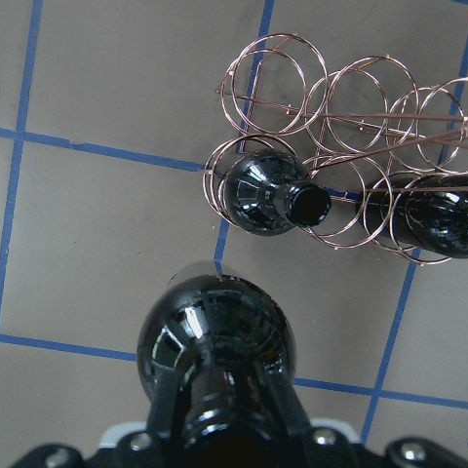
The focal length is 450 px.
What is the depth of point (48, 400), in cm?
55.3
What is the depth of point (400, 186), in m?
0.455
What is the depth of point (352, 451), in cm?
10.5
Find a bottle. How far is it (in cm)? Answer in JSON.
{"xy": [273, 197], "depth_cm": 31.2}
